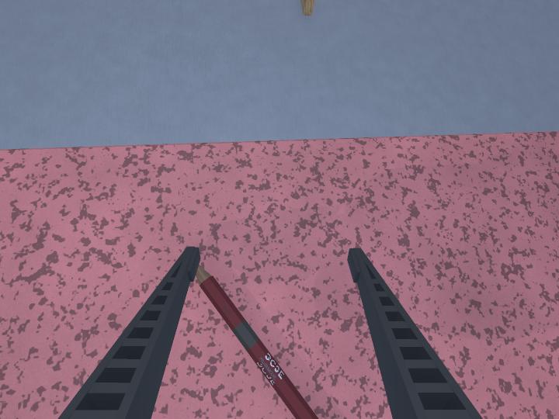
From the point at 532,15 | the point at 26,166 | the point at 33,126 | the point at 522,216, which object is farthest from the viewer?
the point at 532,15

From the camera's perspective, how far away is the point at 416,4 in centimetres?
127.2

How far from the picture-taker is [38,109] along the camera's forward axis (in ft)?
2.920

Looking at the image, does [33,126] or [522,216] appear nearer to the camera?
[522,216]

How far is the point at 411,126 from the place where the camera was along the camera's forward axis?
104.7 centimetres

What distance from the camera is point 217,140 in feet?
3.054

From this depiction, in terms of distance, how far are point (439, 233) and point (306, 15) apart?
1.270m

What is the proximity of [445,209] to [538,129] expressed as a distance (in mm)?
1340

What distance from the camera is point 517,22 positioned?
4.323 feet

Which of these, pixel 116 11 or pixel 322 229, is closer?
pixel 322 229

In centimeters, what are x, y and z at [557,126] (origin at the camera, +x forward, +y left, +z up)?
(113.6, -108.5, 32.6)

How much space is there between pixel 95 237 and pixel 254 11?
127.2cm

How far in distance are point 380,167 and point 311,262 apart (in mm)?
73

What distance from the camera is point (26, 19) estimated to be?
993 mm

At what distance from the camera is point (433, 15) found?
1.262 m

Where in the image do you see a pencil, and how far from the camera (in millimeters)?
(255, 347), 128 millimeters

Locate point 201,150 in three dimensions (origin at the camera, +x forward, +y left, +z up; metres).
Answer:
(0.164, 0.044, 0.034)

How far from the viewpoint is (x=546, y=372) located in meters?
0.147
